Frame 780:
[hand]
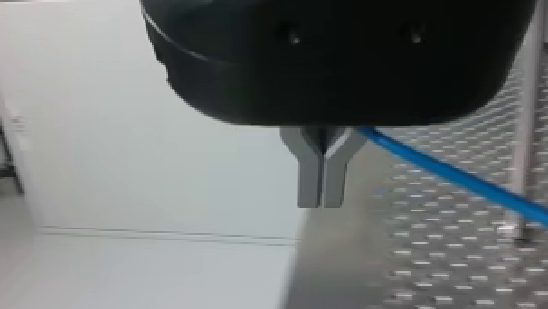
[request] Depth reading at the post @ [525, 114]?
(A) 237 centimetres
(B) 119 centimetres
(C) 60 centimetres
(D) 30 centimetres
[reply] D
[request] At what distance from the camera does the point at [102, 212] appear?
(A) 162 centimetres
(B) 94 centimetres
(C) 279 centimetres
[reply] A
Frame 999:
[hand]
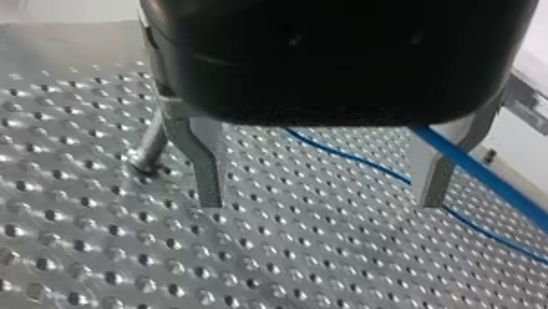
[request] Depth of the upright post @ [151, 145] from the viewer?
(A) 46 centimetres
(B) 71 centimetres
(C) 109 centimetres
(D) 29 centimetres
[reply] D
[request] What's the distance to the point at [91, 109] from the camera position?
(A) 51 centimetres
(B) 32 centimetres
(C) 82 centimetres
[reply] B
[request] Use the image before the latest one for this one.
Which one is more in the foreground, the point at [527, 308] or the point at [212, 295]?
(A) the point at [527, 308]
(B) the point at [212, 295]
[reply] A
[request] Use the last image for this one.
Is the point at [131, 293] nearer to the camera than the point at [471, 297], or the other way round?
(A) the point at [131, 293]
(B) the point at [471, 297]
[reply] A
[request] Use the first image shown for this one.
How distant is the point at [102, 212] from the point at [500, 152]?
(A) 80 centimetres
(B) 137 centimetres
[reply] B
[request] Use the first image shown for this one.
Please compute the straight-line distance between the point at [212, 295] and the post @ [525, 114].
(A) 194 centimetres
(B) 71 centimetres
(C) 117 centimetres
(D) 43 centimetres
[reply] C
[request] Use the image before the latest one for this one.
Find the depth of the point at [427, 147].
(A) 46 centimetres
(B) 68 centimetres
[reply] A
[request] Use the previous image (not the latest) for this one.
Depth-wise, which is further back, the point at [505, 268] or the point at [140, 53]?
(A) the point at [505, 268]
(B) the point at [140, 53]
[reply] B
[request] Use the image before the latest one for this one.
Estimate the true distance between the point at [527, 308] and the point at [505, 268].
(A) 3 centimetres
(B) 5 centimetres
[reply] A
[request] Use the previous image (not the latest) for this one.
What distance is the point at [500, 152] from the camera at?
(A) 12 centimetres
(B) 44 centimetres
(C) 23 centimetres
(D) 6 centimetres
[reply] B
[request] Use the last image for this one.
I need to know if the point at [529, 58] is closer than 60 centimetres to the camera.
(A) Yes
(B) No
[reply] B
